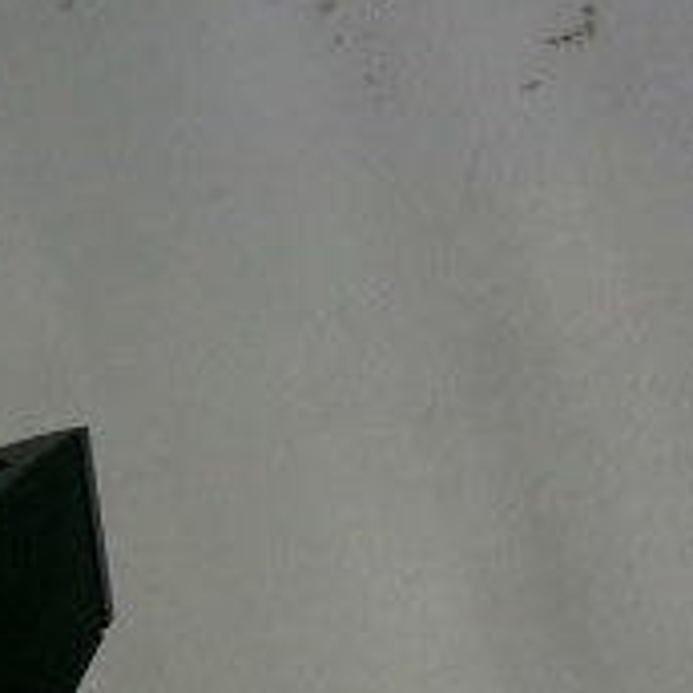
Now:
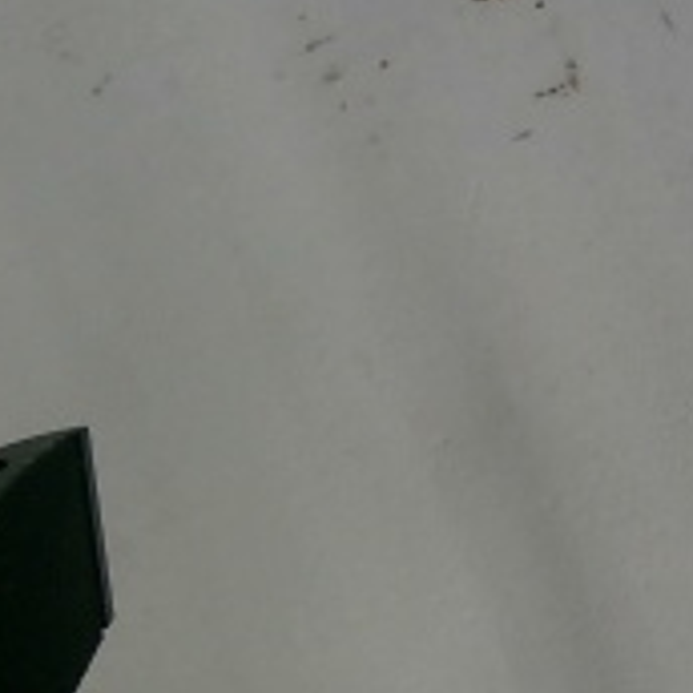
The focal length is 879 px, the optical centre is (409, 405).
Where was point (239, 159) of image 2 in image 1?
[222, 92]
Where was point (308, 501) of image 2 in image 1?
[282, 466]
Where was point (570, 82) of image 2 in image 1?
[586, 29]
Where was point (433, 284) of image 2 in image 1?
[425, 243]
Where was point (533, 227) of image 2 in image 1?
[537, 188]
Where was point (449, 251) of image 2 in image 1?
[445, 209]
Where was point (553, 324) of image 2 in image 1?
[551, 294]
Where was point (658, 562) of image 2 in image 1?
[642, 547]
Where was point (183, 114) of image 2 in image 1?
[162, 38]
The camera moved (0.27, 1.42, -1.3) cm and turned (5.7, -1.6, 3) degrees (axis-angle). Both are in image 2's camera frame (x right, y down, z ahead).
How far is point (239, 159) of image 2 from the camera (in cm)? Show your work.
Same point in image 1: (222, 92)
Lens distortion: small
Corrected for the turn = (222, 92) rotated by (-5.7, 1.6, -3) degrees = (239, 198)
Parallax in y = 198 - 159 = 39 px
Pixels from centre = 198 - 405 = -207 px
Depth = (focal length * move down - pixels from centre * move ahead) / parallax = (879 * 1.42 - (-207) * (-1.3)) / 39 = (1248.18 - 269.1) / 39 = 979.08 / 39 = 25.1 cm
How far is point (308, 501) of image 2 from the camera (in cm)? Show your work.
Same point in image 1: (282, 466)
Lens distortion: small
Corrected for the turn = (282, 466) rotated by (-5.7, 1.6, -3) degrees = (311, 560)
Parallax in y = 560 - 501 = 59 px
Pixels from centre = 560 - 405 = 155 px
Depth = (focal length * move down - pixels from centre * move ahead) / parallax = (879 * 1.42 - 155 * (-1.3)) / 59 = (1248.18 - (-201.5)) / 59 = 1449.68 / 59 = 24.6 cm
